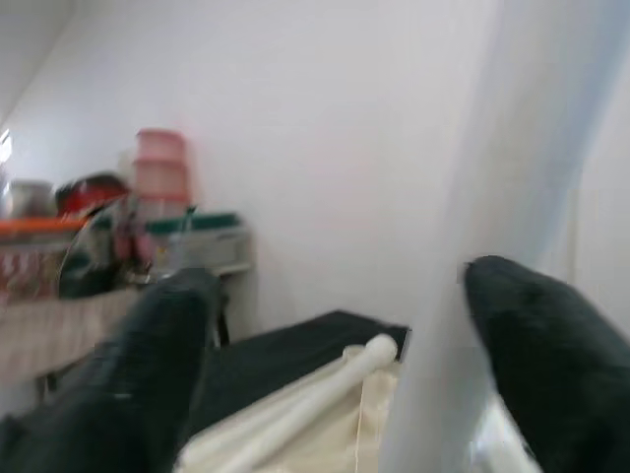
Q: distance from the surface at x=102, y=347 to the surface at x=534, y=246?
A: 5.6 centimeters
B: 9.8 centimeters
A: B
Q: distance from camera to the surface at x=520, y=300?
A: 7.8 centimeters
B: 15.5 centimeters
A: A
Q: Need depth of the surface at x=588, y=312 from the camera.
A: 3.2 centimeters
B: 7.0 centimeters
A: B
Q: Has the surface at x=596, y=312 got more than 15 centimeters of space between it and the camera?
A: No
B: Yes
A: A
